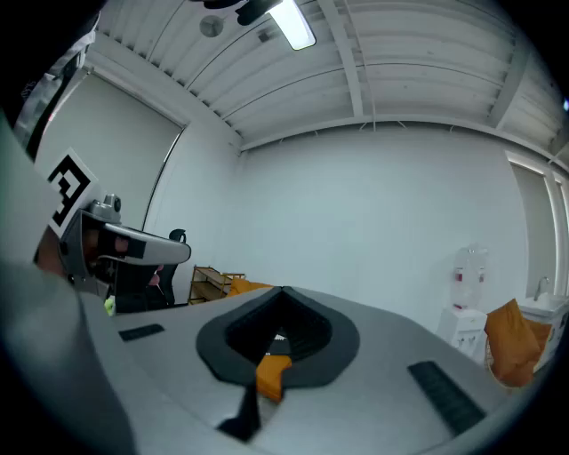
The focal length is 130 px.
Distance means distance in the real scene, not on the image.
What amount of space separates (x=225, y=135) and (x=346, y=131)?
1.822 m

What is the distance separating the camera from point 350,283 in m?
1.006

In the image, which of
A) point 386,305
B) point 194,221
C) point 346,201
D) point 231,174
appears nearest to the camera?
point 386,305

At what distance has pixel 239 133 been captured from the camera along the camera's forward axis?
6.535 ft

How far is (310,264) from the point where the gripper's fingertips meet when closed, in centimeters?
118.3

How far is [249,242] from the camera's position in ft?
5.380

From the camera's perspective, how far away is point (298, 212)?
141.1 centimetres

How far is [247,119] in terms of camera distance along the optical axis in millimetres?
1683

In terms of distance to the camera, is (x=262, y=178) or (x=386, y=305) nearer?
(x=386, y=305)

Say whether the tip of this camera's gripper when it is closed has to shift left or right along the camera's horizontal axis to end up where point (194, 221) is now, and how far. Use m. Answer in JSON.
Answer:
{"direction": "left", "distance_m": 1.203}

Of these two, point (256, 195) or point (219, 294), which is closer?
point (219, 294)

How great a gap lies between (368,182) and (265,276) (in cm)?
143.1

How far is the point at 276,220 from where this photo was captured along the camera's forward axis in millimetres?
1524

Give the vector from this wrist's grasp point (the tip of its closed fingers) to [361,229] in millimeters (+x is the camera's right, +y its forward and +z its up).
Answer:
(669, 962, 13)

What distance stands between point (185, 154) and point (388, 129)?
8.185ft

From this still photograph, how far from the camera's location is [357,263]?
1.019 m

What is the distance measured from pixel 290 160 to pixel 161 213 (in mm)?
1723

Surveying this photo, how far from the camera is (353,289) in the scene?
0.980 meters

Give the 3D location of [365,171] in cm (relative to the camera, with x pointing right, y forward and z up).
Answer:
(79.2, 114.4, 53.1)

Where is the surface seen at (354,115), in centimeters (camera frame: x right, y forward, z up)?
(74.8, 111.0, 118.1)

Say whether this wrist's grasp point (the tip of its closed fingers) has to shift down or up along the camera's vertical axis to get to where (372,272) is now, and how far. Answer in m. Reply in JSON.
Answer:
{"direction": "down", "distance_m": 0.332}

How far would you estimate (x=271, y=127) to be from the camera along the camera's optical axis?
176.3cm

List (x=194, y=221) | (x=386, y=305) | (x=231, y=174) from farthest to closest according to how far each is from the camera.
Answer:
(x=231, y=174)
(x=194, y=221)
(x=386, y=305)

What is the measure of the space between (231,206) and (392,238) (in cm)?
204.5

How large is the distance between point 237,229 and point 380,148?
1.966m

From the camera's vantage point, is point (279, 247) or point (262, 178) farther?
point (262, 178)

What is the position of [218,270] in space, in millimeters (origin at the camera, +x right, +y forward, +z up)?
(-969, 1770, -662)
